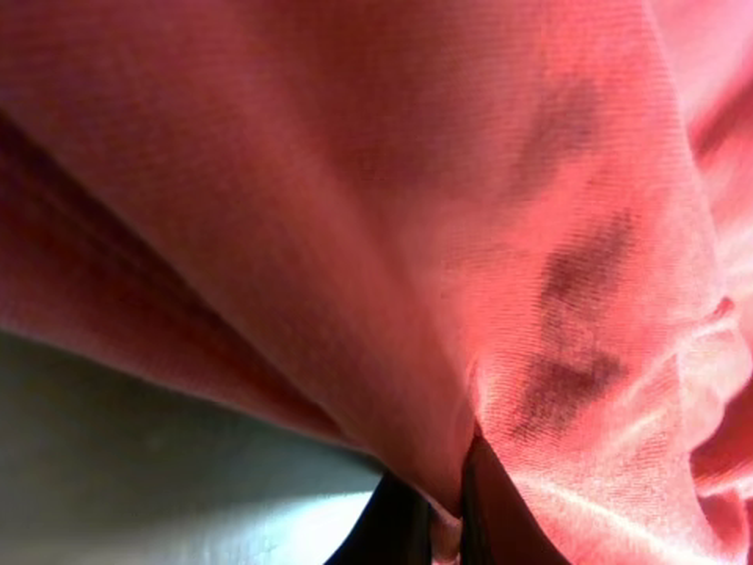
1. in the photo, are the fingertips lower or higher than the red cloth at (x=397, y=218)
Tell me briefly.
The fingertips are lower in the photo.
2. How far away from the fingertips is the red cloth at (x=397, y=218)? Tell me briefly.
Estimated at 4.7 centimeters.
